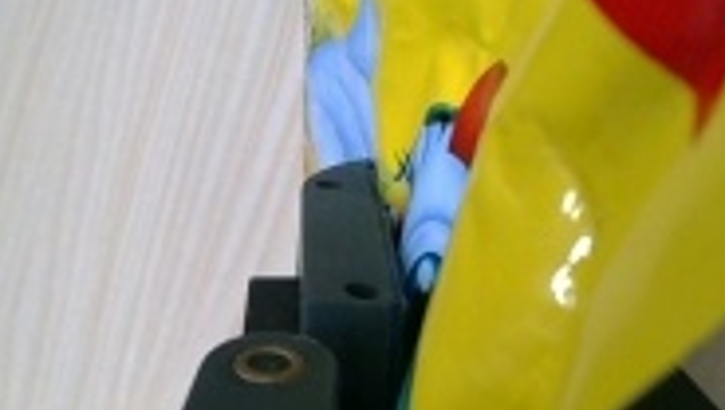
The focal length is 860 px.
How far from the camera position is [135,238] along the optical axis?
27.5cm

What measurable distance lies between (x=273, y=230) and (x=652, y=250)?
0.186 meters

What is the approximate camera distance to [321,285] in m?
0.094

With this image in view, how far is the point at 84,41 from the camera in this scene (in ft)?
1.072

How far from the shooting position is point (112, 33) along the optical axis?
12.42 inches

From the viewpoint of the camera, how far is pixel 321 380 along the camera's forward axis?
7.4 centimetres

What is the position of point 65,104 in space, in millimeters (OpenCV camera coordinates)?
(-115, -39, 326)

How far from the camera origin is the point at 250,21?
265 millimetres

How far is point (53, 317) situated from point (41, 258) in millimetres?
26

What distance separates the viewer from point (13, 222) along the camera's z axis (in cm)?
32.9

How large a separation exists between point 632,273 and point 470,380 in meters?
0.017

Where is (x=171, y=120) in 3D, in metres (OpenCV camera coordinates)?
(-0.063, -0.028, 0.279)

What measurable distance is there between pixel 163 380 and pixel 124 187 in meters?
0.072

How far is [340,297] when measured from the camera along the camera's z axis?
0.299 ft

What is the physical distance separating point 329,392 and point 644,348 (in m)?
0.028

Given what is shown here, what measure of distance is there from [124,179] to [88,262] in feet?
0.103

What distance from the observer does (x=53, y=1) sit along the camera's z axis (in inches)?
13.87

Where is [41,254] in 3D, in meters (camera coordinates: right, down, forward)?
(-0.118, 0.018, 0.309)
